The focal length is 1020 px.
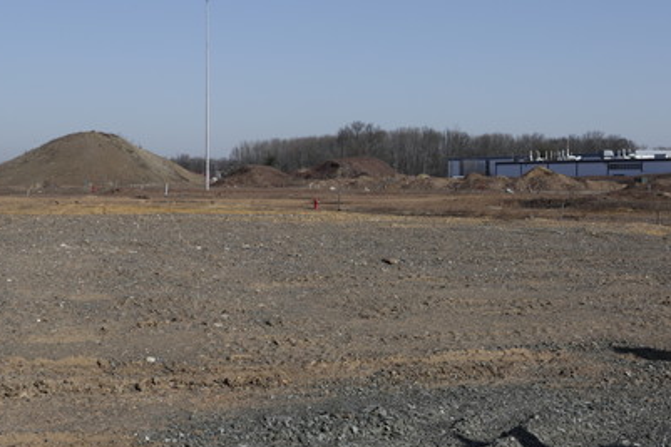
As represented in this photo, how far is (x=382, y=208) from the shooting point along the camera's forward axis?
146 ft

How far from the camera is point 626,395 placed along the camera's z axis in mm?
9651

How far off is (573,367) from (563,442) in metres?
3.09

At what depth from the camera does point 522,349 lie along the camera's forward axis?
1173 cm

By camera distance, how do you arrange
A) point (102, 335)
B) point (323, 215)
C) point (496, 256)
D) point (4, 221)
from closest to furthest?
point (102, 335)
point (496, 256)
point (4, 221)
point (323, 215)

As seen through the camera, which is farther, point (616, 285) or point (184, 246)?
point (184, 246)

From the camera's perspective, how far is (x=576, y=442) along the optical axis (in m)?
7.91

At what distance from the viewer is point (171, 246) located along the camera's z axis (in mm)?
20021

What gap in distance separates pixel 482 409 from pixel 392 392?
95 centimetres

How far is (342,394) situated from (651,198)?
46274 mm

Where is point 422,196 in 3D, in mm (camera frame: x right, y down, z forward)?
(5116, -1587, 60697)

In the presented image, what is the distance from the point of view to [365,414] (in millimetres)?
8357

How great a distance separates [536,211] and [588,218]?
5247 millimetres

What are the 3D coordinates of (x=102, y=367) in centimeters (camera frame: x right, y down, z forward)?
(-234, 145, 1024)

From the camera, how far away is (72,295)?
14353 mm

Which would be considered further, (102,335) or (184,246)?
(184,246)

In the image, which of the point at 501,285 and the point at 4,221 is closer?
the point at 501,285

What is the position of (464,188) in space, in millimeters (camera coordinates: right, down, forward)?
(9258, -2544, 74264)

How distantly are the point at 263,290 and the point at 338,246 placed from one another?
19.4ft

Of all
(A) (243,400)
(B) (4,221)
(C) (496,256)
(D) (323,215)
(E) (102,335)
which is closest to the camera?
(A) (243,400)

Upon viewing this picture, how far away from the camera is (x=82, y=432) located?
307 inches

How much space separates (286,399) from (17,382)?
251cm

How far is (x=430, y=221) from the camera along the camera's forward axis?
32.6 m
